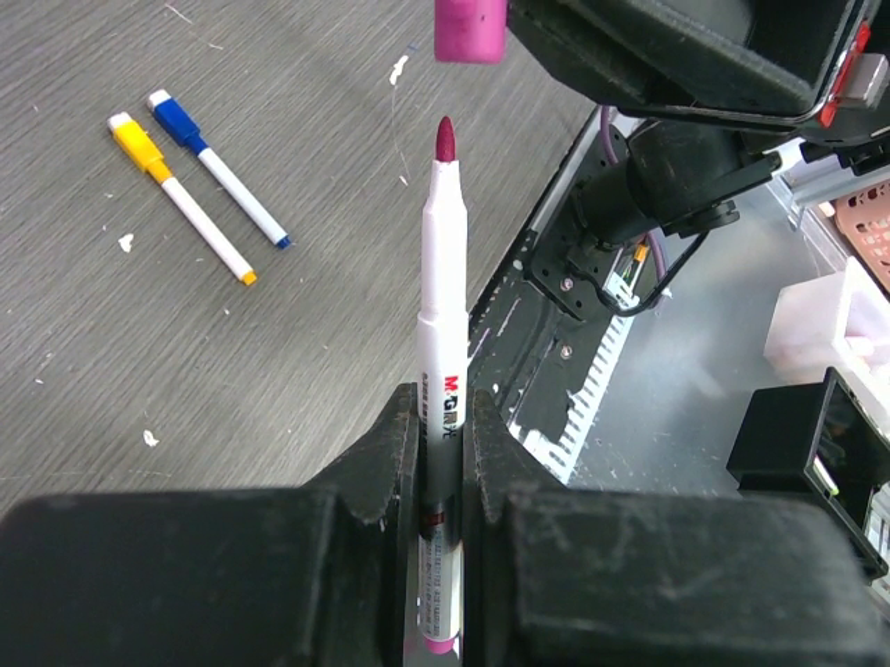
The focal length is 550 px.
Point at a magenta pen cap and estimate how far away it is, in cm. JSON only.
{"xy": [470, 27], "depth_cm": 7.9}
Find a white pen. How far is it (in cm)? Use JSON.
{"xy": [442, 323], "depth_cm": 10.3}
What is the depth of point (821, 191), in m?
0.686
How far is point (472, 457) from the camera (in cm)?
9.6
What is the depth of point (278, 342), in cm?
32.6
